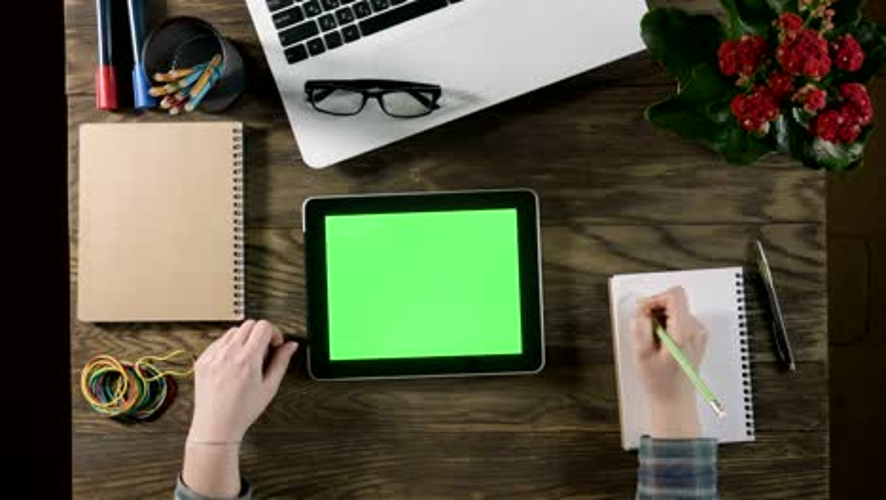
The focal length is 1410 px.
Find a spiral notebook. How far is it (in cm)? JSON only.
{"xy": [159, 222], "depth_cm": 145.3}
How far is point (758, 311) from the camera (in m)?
1.46
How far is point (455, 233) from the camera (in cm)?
144.3
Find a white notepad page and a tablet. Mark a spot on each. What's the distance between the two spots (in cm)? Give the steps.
White notepad page: pixel (716, 360), depth ≈ 144.5 cm
Tablet: pixel (423, 285), depth ≈ 144.7 cm
Gap in the image plane ≈ 31.0 cm
Depth gap = 144.7 − 144.5 = 0.2 cm
Total distance = √(gap in the image plane² + depth gap²) = √(31.0² + 0.2²) = 31.0 cm
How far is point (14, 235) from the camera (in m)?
1.90
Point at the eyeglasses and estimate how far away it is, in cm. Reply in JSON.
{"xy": [372, 89], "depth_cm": 142.1}
